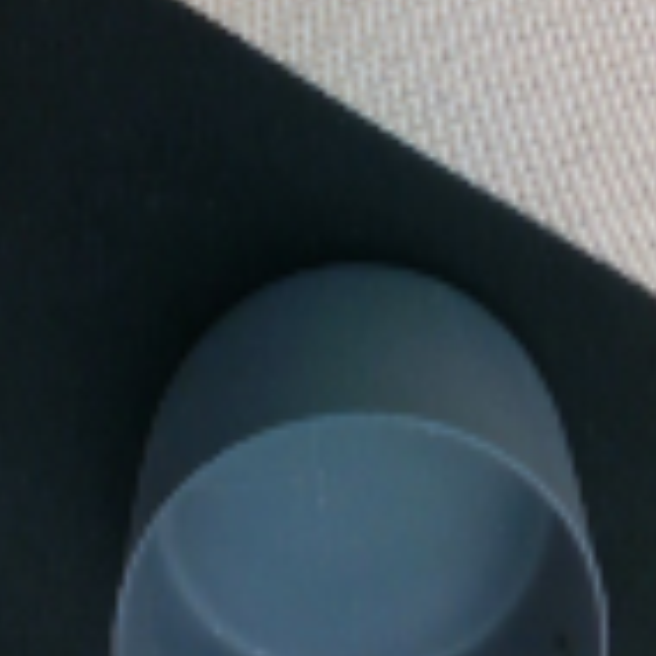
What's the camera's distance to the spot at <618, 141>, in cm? 18.1 centimetres.
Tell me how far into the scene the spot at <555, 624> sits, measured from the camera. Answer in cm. 21.8 centimetres.
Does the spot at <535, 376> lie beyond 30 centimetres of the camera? No.
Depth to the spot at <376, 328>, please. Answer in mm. 176 millimetres.
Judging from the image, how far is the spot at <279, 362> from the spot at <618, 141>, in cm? 8.0 centimetres.
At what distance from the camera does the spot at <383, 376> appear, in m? 0.169 metres.
